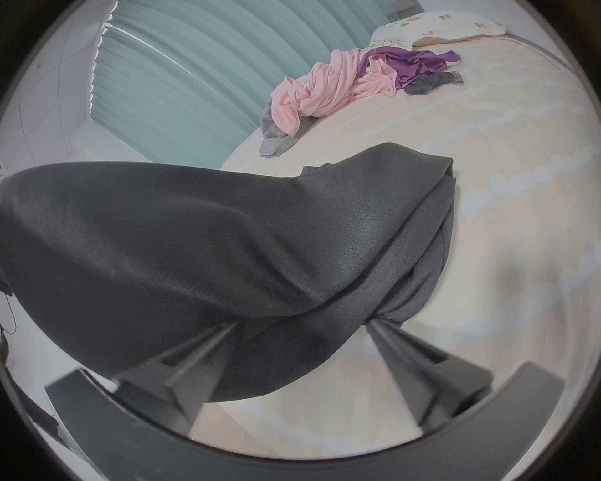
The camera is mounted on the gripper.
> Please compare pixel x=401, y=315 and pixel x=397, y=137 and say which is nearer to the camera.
Pixel x=401, y=315
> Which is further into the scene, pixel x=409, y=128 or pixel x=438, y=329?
Pixel x=409, y=128
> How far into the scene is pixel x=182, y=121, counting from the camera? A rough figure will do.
~52 inches
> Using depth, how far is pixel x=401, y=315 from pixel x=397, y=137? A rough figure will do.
~7 inches
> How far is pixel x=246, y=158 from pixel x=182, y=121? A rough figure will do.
~64 inches
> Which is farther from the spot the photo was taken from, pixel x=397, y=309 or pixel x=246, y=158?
Pixel x=246, y=158
